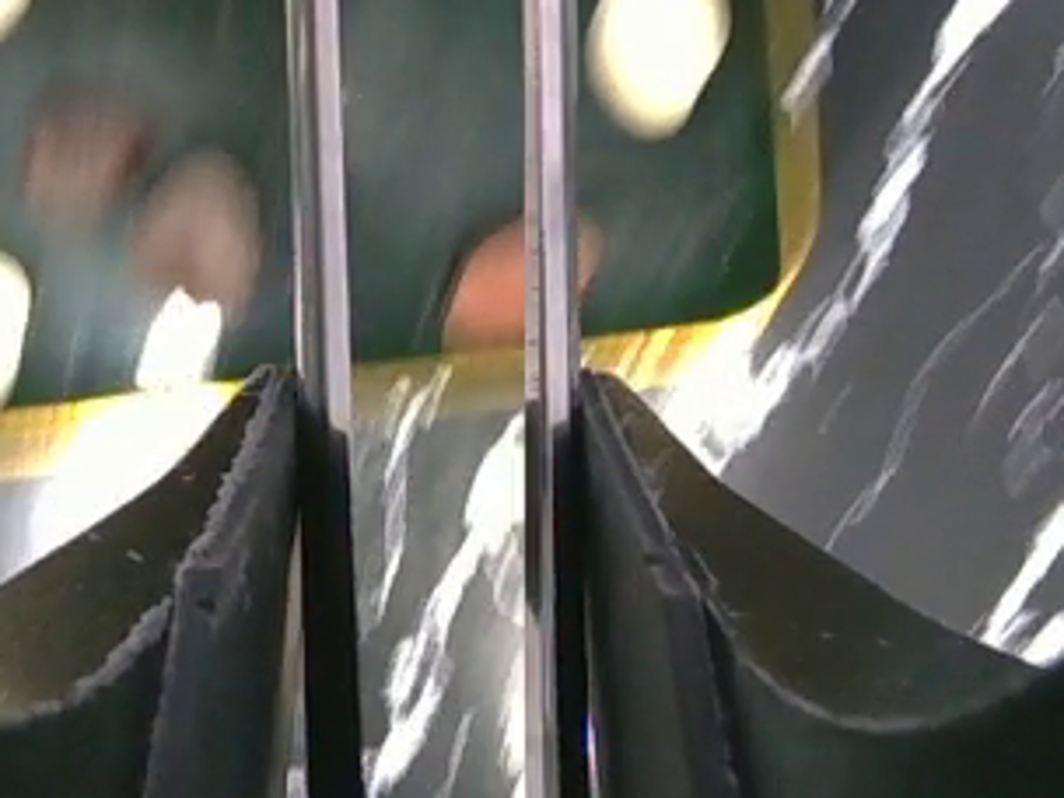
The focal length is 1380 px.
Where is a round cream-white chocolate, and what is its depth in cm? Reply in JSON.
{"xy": [663, 8], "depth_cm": 35.1}
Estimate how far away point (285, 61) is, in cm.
34.1
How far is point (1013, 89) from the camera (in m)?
0.379
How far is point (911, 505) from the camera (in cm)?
39.6
